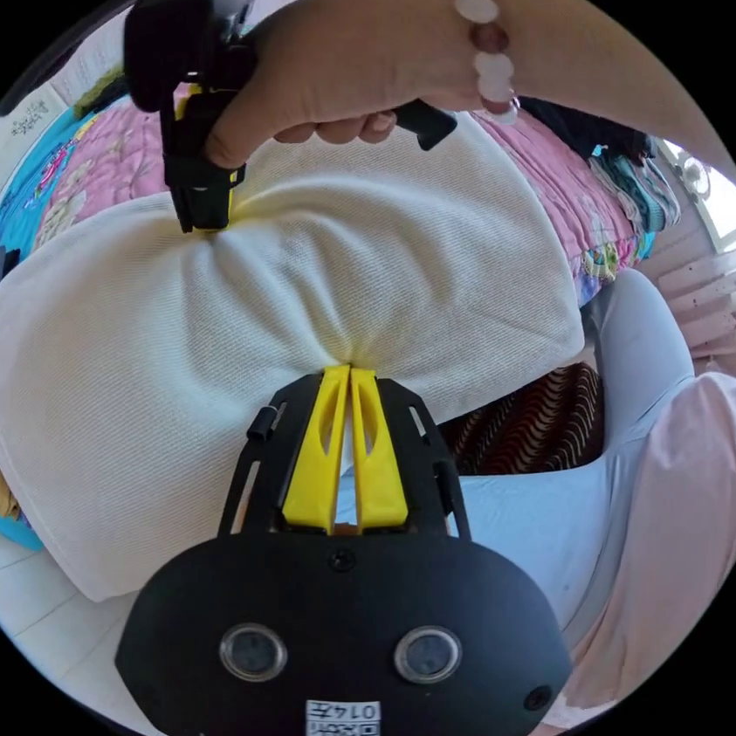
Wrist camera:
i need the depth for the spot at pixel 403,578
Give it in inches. The depth is 1.7 in.
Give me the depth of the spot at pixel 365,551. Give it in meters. 0.048 m.
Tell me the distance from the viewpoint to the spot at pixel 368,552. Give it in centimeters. 4.8 cm.
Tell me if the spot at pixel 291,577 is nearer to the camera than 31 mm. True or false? false
